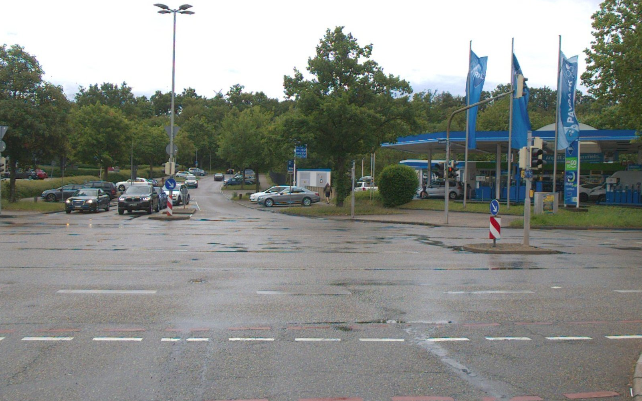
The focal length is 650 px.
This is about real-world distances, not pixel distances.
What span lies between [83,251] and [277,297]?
27.6ft

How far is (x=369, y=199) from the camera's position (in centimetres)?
4934

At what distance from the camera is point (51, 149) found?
40543mm

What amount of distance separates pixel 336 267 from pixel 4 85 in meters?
32.7

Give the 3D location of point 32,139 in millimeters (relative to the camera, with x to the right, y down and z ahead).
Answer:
(-17737, -3555, 39270)

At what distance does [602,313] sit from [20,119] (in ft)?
119

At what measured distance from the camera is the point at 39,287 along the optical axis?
10061 millimetres

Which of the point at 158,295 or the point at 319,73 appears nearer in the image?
the point at 158,295

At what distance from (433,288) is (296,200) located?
41.2 metres

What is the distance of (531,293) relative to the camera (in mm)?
10489

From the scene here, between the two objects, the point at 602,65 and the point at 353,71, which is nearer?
the point at 602,65

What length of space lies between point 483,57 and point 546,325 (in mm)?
36239

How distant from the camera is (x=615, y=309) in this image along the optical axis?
9.12 metres

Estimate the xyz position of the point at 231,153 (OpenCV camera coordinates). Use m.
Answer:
(-8.90, -4.42, 63.91)

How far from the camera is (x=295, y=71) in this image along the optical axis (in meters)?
40.3

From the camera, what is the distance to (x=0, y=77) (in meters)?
39.1

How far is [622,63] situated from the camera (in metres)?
31.9

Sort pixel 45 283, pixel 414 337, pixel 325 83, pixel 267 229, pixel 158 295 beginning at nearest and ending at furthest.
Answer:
pixel 414 337 < pixel 158 295 < pixel 45 283 < pixel 267 229 < pixel 325 83

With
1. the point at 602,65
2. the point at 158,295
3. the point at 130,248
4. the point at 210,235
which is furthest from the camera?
the point at 602,65

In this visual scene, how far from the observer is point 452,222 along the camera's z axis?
32404mm

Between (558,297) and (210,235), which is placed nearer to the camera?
(558,297)

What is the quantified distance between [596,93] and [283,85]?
724 inches

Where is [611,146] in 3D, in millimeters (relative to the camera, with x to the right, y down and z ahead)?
(25231, -4463, 56722)
